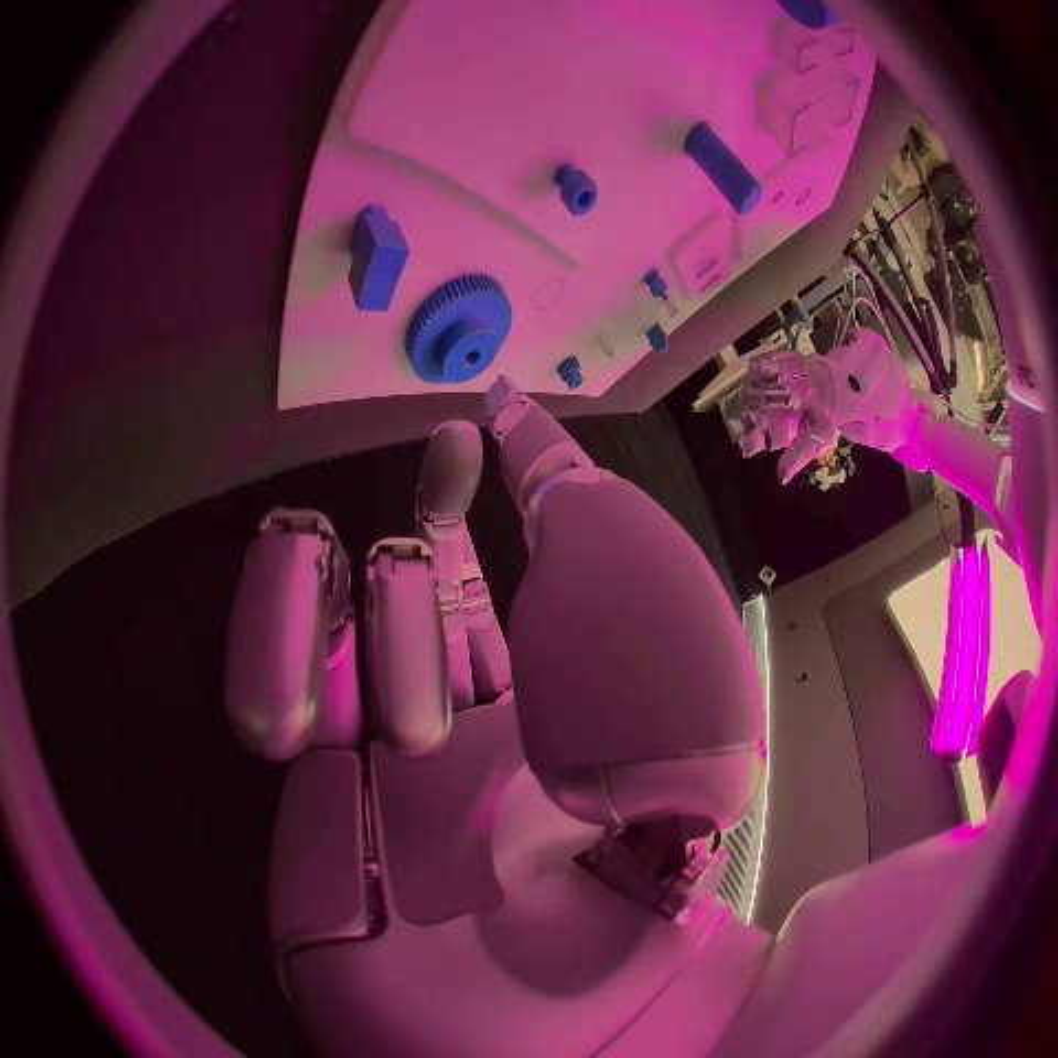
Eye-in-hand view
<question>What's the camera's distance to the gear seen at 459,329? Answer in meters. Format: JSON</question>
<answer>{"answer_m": 0.134}</answer>
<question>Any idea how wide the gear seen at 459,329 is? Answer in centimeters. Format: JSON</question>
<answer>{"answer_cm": 5.8}</answer>
